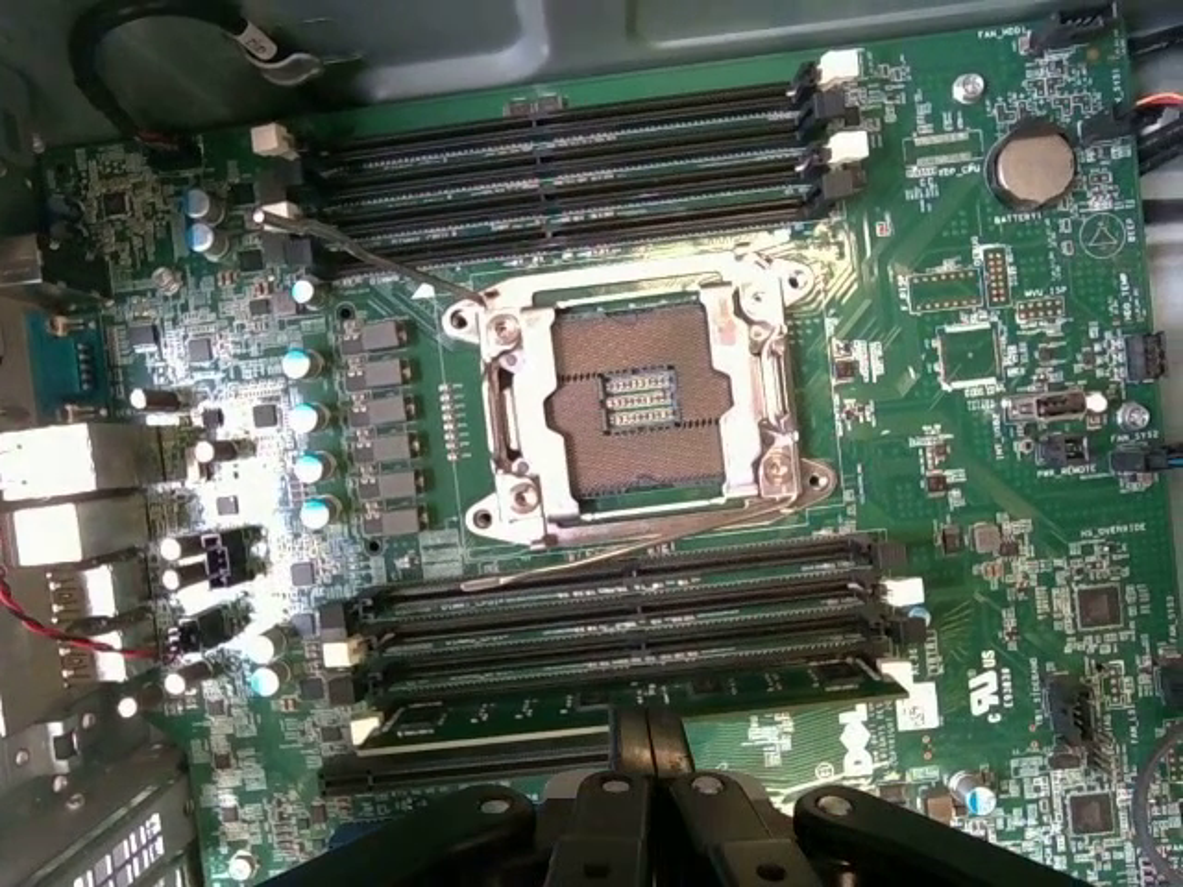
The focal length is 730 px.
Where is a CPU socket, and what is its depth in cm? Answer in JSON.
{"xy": [638, 396], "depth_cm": 20.3}
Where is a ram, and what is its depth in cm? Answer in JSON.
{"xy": [490, 717], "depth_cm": 19.0}
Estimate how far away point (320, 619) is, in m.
0.190
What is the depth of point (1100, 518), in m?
0.200
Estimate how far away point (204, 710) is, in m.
0.211
